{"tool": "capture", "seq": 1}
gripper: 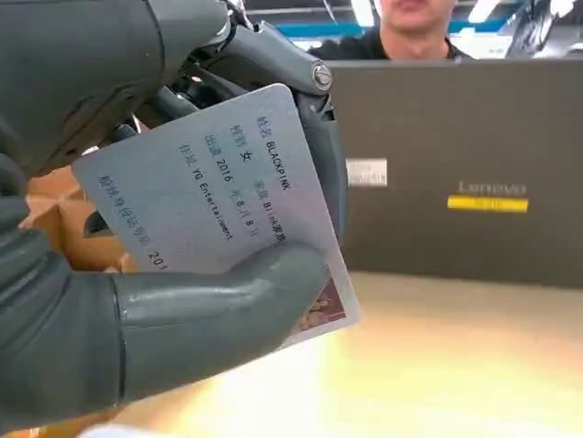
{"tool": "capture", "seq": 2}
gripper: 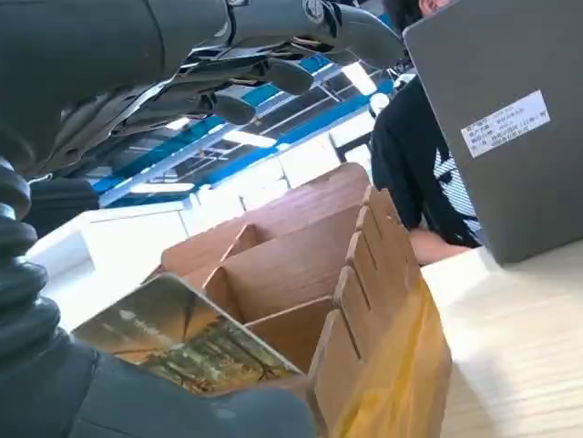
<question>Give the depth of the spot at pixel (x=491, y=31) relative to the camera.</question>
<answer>288 mm</answer>
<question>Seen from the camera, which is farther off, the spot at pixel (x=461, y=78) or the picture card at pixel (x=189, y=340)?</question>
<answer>the spot at pixel (x=461, y=78)</answer>
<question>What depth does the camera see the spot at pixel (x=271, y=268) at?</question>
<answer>236 mm</answer>
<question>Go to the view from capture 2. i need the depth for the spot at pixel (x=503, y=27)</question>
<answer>286 mm</answer>
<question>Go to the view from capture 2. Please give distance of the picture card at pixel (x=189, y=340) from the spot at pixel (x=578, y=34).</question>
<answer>340 mm</answer>
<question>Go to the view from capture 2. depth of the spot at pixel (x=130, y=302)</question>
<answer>113 mm</answer>
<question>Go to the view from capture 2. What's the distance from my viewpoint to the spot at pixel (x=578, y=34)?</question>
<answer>281 mm</answer>
